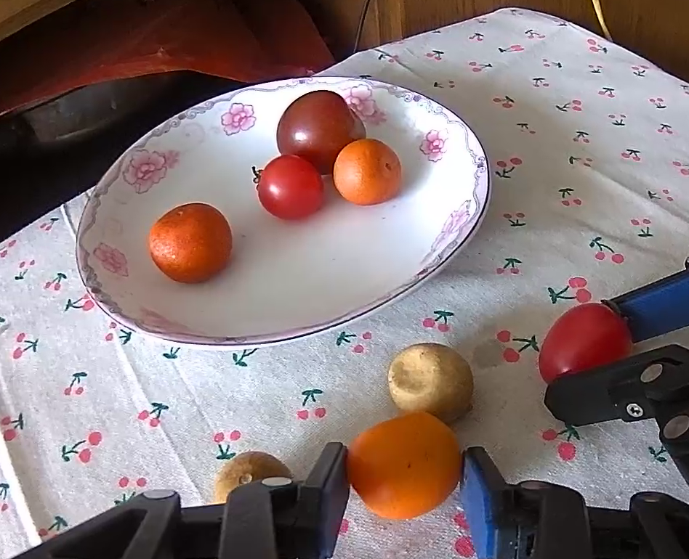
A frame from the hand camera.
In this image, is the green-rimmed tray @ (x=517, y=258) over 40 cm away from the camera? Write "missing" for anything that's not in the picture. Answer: missing
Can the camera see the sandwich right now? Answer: no
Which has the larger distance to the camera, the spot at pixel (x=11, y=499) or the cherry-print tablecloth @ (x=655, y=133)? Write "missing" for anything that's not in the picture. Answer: It's the cherry-print tablecloth @ (x=655, y=133).
